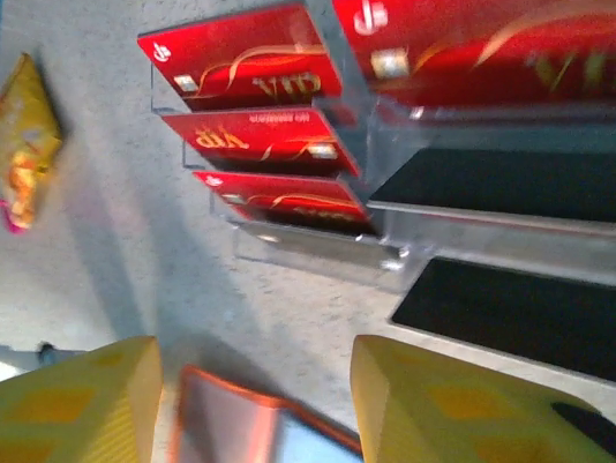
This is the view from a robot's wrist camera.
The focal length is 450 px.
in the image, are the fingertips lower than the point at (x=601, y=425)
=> no
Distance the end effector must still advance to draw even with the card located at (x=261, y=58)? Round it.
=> about 4 in
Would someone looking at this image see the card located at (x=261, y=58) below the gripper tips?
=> no
